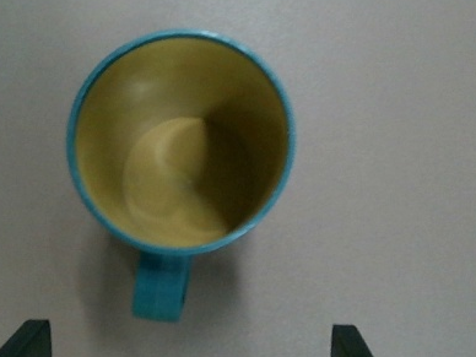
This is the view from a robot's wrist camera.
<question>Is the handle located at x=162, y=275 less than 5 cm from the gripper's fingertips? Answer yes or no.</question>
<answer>yes</answer>
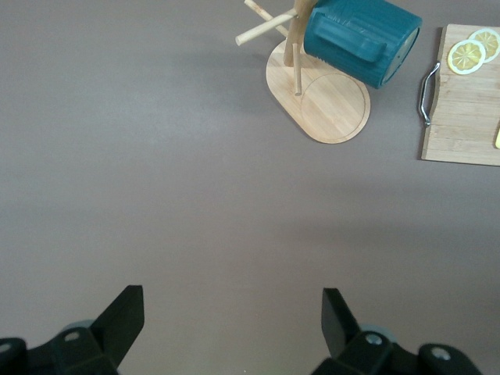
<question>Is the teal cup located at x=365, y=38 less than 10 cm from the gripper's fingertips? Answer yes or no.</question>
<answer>no</answer>
